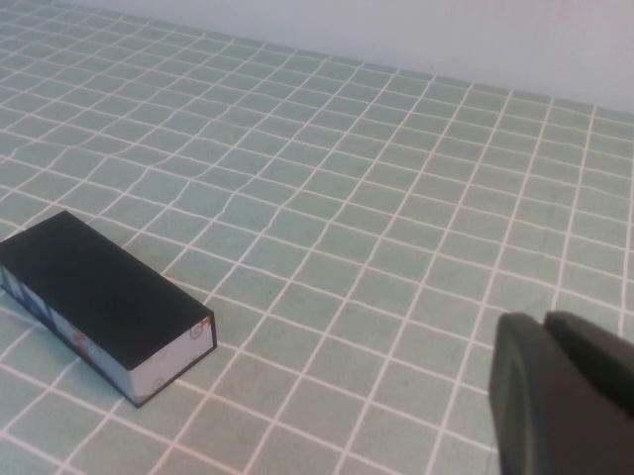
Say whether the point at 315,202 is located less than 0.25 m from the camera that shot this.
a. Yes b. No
b.
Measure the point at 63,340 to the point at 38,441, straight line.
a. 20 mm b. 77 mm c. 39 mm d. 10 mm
b.
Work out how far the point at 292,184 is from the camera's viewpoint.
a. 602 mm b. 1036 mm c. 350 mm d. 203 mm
a.
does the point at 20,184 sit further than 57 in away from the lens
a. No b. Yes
a.
